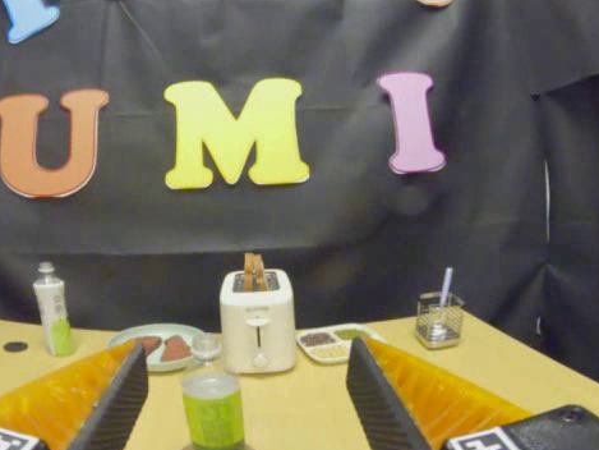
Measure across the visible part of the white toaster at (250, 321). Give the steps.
Actual size ≈ 11.7 cm
Opposite edges: (221, 323), (293, 319)
Apparent size = sqrt((293 - 221)^2 + (323 - 319)^2) = 72 px
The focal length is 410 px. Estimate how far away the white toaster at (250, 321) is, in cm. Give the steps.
Distance from the camera = focal length * actual size / apparent size = 410 * 11.7 / 72 = 66.6 cm
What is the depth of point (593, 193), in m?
0.798
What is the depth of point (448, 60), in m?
1.013
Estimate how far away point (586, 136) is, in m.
0.810
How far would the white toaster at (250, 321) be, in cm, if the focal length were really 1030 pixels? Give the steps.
Distance from the camera = focal length * actual size / apparent size = 1030 * 11.7 / 72 = 167.4 cm
